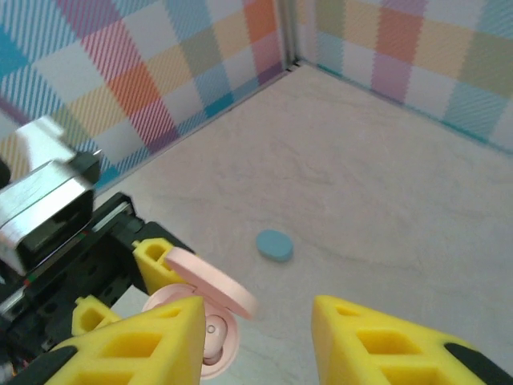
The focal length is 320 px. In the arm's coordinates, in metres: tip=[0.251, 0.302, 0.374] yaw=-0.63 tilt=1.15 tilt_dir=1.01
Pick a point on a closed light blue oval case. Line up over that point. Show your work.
Closed light blue oval case: pixel (275, 245)
Going straight down, the gripper lands: below the image
Gap right in the image ~ -0.022 m
Gap up in the image ~ 0.213 m
Image right, in the arm's axes = (cos(yaw), sin(yaw)) = (cos(-0.63), sin(-0.63)) = (0.808, -0.589)
Image up, in the arm's axes = (-sin(yaw), cos(yaw)) = (0.589, 0.808)
Move = gap right * image right + gap up * image up = -0.022 * (0.808, -0.589) + 0.213 * (0.589, 0.808) = (0.108, 0.185) m
Target = tip + move = (0.251, 0.302) + (0.108, 0.185) = (0.359, 0.487) m
Length of the move = sqrt(0.108**2 + 0.185**2) = 0.214 m
Lined up already (within 0.02 m)? 0.214 >= 0.02, so no
